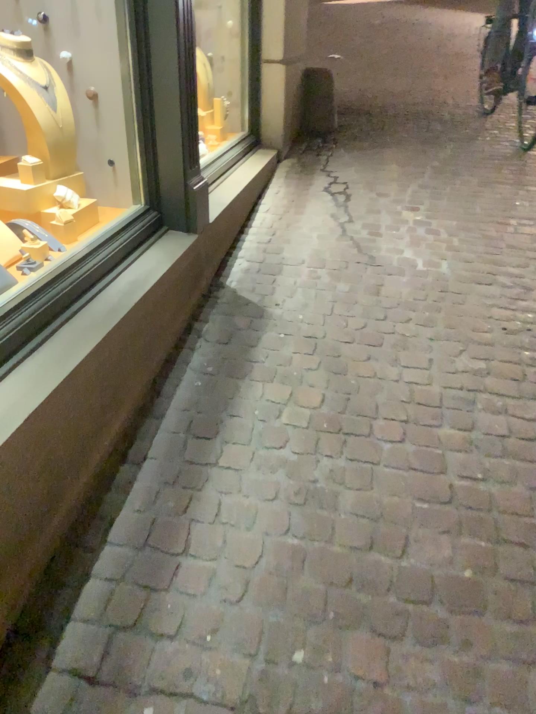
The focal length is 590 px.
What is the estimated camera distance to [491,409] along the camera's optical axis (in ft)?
6.34

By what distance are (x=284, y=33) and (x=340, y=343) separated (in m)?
2.54

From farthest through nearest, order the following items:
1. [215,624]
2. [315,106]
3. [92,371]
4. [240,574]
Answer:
[315,106]
[92,371]
[240,574]
[215,624]

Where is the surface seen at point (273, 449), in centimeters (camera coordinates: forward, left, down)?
(178, -2, 30)

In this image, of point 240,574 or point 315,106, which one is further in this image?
point 315,106

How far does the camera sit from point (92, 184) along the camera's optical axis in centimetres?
243

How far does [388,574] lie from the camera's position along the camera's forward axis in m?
1.42

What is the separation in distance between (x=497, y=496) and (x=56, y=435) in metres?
1.17

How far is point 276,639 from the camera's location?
1288 mm

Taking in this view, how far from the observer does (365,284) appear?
104 inches

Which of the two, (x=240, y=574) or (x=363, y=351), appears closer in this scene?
(x=240, y=574)

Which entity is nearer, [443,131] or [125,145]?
[125,145]

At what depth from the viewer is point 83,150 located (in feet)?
7.84

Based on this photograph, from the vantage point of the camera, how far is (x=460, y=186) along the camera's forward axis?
378 cm

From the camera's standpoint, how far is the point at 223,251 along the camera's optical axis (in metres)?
2.81

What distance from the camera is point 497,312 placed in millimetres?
2449

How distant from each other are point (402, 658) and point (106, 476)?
35.9 inches

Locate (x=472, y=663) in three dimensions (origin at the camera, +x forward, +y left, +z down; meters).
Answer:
(1.25, -0.43, 0.66)

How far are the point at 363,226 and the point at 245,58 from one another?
62.0 inches

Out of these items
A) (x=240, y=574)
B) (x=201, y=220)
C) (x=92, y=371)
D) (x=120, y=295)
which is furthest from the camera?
(x=201, y=220)

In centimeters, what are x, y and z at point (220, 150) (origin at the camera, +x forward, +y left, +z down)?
(342, 27, -115)

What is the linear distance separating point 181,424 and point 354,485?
1.89 feet

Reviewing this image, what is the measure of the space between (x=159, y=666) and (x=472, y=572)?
754 mm
